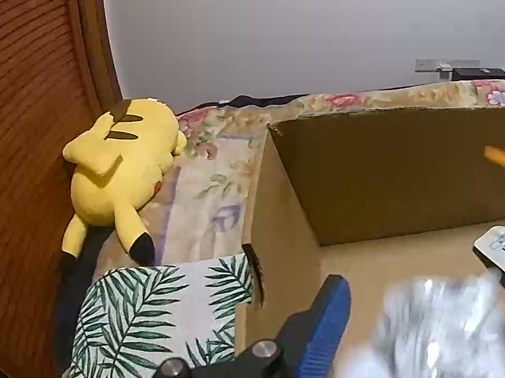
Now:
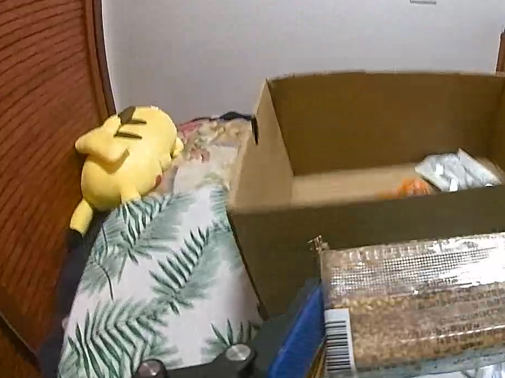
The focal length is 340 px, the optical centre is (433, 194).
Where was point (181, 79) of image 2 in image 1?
[190, 57]
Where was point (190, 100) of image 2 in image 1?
[198, 84]
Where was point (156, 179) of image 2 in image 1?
[155, 187]
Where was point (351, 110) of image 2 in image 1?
[400, 162]
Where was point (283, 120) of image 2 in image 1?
[295, 179]
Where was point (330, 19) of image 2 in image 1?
out of view
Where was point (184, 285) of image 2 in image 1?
out of view
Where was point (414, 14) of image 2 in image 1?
out of view
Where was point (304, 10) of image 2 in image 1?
out of view
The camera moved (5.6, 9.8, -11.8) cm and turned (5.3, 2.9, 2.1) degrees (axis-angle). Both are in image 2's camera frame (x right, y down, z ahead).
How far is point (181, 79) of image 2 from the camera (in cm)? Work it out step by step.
Match in image 1: (190, 57)
Lens distortion: too large to triangulate
Depth by eye ≈ 145.7 cm
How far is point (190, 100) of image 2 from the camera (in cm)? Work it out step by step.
Match in image 1: (198, 84)
Lens distortion: too large to triangulate
Depth by eye ≈ 154.6 cm
